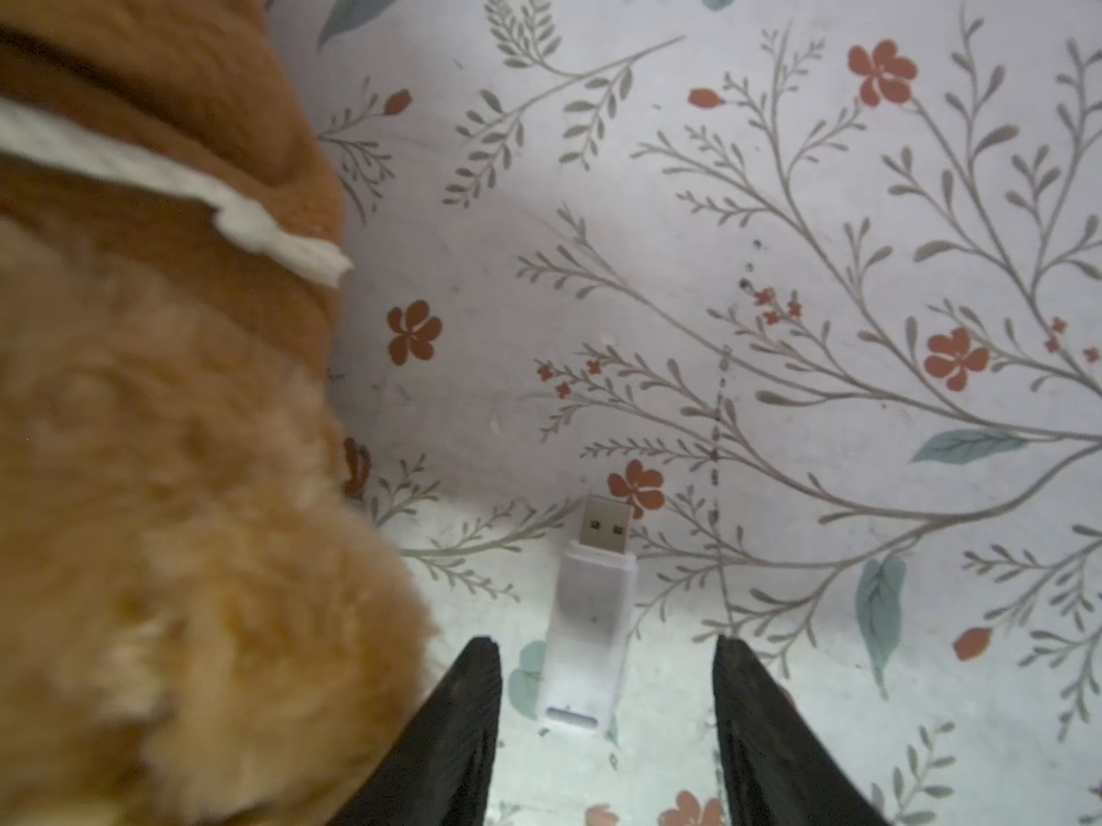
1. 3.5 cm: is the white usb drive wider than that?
no
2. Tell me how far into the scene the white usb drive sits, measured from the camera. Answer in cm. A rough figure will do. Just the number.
12
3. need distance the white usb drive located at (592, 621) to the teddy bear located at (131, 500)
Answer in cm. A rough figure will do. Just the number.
10
